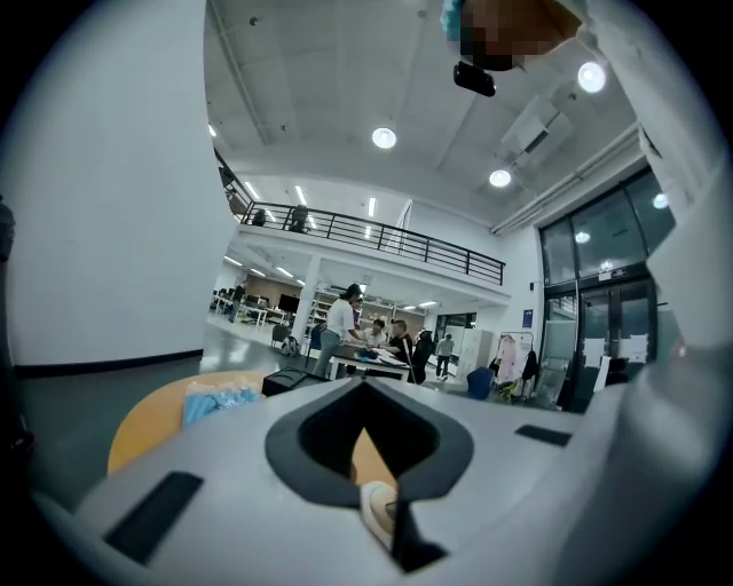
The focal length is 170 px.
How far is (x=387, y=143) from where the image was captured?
2.948 metres

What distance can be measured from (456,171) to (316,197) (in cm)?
454.3

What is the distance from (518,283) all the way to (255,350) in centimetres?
654.5

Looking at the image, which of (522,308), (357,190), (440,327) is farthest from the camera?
(440,327)

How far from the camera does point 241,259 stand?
15.079 ft

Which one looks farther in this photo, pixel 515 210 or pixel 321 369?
pixel 515 210

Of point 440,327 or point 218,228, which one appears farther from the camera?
point 440,327

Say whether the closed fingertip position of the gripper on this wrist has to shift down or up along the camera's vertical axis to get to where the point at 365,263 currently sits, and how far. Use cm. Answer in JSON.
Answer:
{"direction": "up", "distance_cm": 72.0}

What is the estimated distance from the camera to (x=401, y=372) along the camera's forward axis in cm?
157.9

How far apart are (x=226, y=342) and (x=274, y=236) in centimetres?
252.9

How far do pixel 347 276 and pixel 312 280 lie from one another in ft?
4.200

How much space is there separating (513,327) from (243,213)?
7654mm

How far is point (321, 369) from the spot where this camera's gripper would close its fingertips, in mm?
2007

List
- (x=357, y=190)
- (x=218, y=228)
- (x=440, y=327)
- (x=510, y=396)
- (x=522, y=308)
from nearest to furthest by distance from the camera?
(x=218, y=228), (x=510, y=396), (x=522, y=308), (x=357, y=190), (x=440, y=327)

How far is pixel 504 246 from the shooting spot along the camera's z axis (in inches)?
179.21

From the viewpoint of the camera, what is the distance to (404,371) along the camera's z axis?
157.6 centimetres

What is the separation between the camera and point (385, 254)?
390.3 centimetres

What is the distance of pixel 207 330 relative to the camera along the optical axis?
10.113ft

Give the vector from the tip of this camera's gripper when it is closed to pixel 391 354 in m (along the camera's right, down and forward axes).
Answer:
(0.292, 0.722, 1.983)

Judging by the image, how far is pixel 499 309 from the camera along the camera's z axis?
4.307 metres

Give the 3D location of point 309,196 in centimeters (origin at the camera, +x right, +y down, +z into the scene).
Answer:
(-203.0, -342.3, 547.6)

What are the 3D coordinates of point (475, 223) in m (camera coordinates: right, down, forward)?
(3.378, -2.158, 4.655)

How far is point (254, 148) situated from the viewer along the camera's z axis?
3481 mm

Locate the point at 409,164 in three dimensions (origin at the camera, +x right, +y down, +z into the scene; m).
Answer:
(1.127, -3.451, 3.929)

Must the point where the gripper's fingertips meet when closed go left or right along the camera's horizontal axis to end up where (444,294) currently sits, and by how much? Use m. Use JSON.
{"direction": "right", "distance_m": 2.155}

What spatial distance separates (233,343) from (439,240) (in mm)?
5404

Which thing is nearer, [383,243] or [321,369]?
[321,369]
